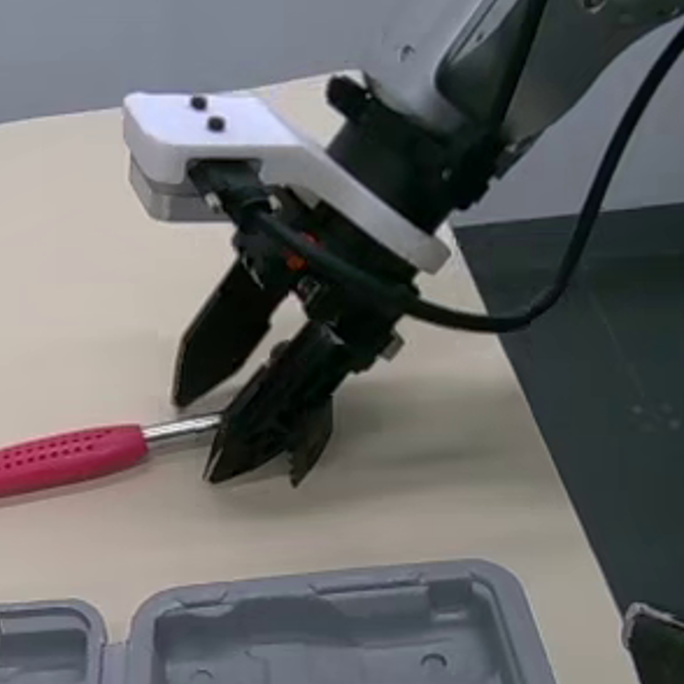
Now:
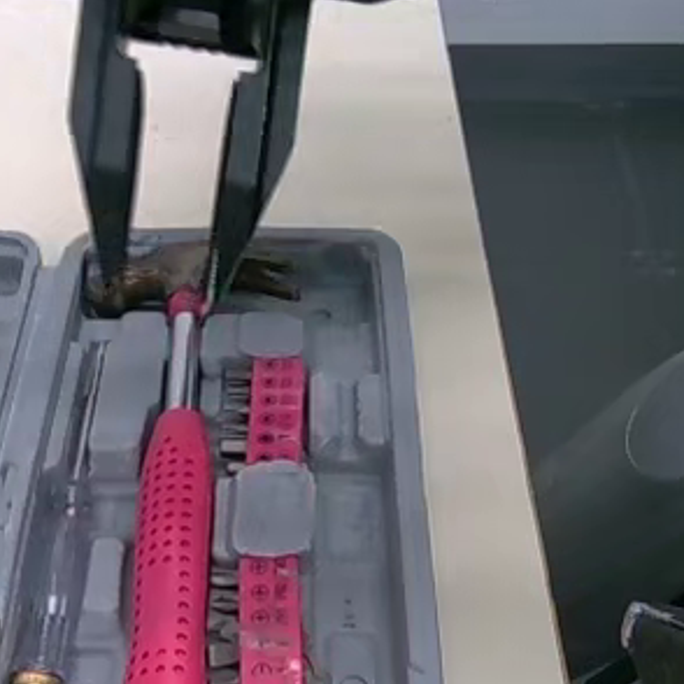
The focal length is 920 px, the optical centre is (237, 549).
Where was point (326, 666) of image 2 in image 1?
out of view
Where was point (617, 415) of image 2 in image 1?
out of view
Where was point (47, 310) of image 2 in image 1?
out of view
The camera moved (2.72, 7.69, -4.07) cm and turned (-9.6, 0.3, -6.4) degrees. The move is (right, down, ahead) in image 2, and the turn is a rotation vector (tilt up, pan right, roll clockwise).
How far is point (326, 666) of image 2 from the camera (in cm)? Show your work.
In image 1: out of view, so can't triangulate
Estimated depth ≈ 24.3 cm
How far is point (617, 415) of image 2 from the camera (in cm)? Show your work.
In image 1: out of view, so can't triangulate
Estimated depth ≈ 40.5 cm
